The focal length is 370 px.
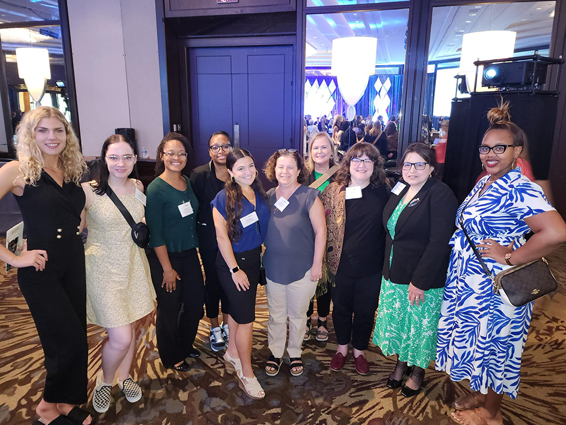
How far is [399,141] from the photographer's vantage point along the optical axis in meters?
4.56

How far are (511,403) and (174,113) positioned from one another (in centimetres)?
510

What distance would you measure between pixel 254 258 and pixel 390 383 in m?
1.23

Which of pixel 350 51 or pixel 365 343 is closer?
pixel 365 343

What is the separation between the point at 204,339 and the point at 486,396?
6.57ft

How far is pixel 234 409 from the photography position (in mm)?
2254

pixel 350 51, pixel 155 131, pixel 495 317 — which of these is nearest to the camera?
pixel 495 317

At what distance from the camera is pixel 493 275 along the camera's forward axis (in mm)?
1901

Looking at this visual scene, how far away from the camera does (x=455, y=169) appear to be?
333 centimetres

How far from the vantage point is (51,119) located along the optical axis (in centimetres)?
184

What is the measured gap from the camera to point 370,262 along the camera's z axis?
2384 mm

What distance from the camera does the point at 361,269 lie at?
239cm

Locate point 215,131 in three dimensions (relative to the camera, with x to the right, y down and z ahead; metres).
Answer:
(-1.03, -1.24, 5.60)

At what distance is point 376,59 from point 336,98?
2.08 feet

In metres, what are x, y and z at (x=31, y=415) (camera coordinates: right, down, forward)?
(-1.47, 1.19, 2.18)

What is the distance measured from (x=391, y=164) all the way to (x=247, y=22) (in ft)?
9.02

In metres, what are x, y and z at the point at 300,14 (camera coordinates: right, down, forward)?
(0.21, -2.42, 4.51)

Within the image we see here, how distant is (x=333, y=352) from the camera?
2.86m

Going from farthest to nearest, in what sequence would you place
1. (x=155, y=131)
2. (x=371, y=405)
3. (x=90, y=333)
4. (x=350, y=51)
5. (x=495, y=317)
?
(x=155, y=131), (x=350, y=51), (x=90, y=333), (x=371, y=405), (x=495, y=317)

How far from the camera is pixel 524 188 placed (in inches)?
70.3

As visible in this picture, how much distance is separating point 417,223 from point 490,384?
968 millimetres

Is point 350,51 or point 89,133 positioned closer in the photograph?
point 350,51

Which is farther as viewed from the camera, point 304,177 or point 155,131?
point 155,131
